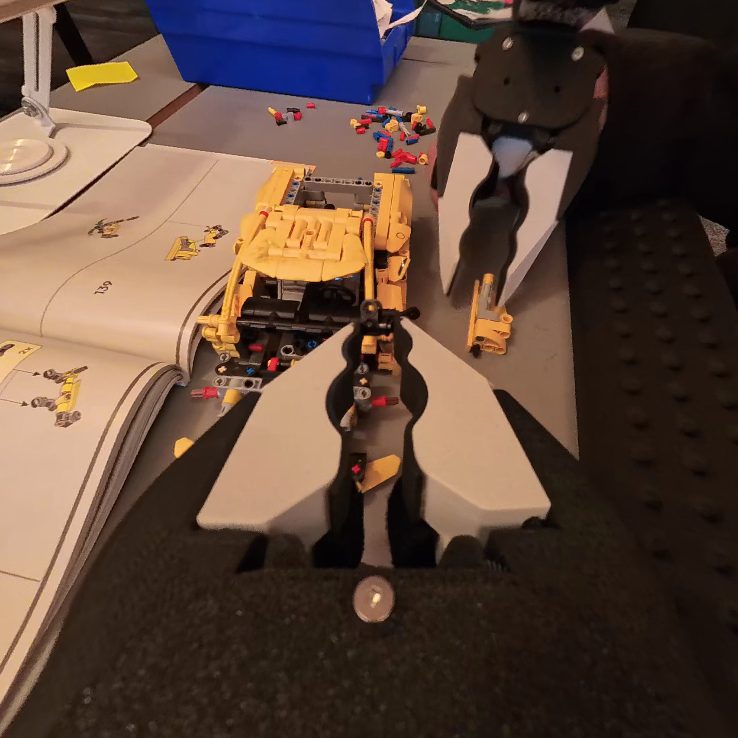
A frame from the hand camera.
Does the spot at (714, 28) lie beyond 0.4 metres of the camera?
yes
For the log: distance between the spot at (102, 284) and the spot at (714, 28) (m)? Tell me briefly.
About 1.313 metres.
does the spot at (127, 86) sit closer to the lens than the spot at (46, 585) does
no
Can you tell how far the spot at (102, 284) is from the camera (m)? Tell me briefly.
About 0.236 metres.
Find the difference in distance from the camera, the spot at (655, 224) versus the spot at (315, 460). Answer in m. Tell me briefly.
Estimated 0.194 metres.
